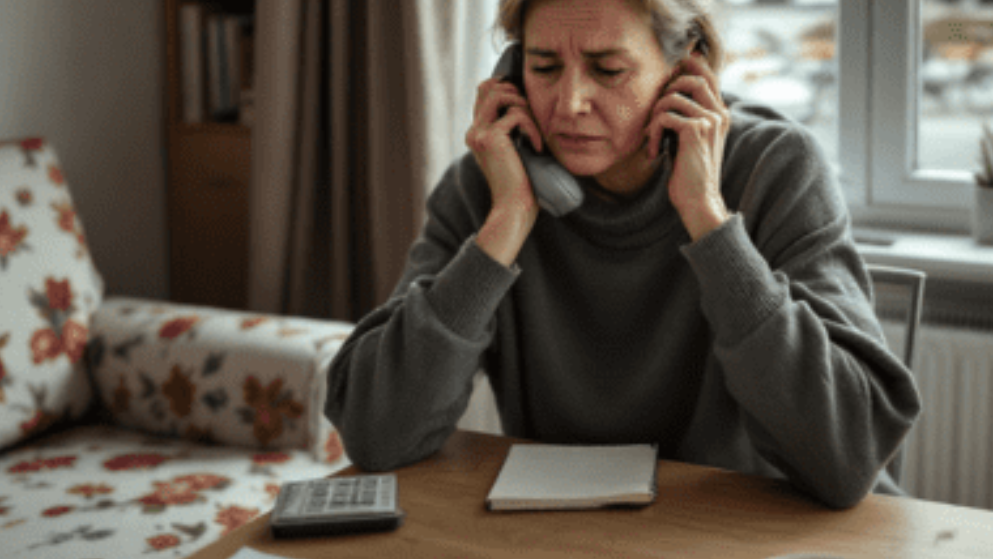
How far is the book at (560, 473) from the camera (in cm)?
125.7
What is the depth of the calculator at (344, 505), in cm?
115.2
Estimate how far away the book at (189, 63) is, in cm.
298.2
